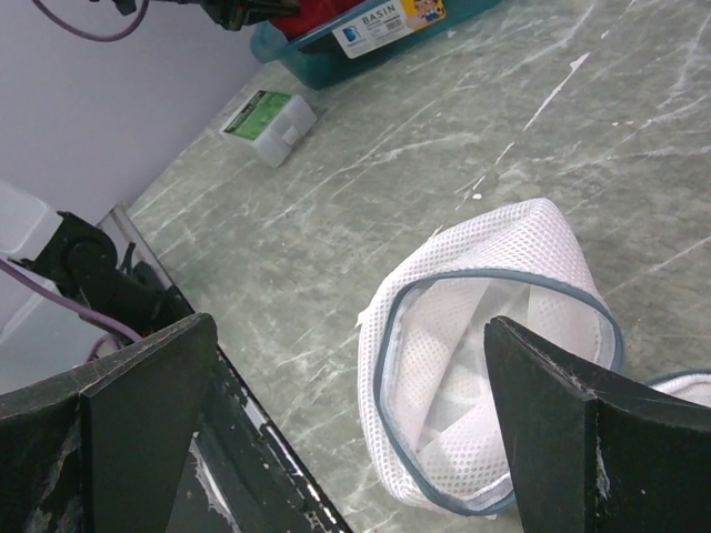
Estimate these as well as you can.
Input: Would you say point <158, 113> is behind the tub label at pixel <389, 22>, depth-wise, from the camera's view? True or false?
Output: true
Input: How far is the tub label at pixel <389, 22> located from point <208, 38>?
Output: 0.324 m
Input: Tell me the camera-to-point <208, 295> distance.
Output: 0.529 m
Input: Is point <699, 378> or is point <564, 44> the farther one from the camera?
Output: point <564, 44>
